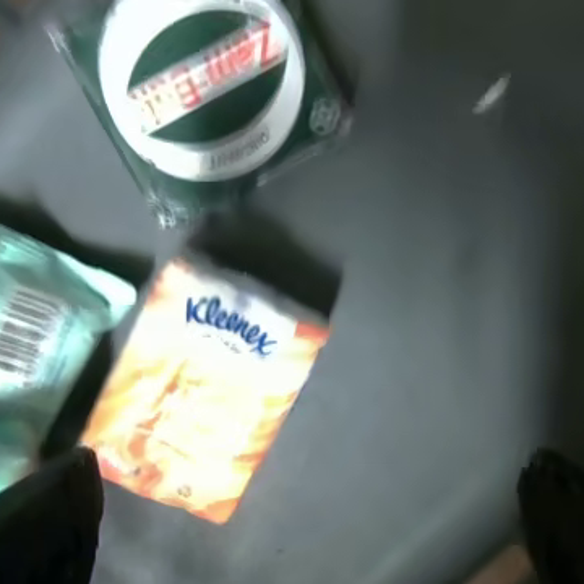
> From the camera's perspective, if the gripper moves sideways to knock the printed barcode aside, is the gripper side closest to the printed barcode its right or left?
left
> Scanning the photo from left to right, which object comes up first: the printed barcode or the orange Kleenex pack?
the printed barcode
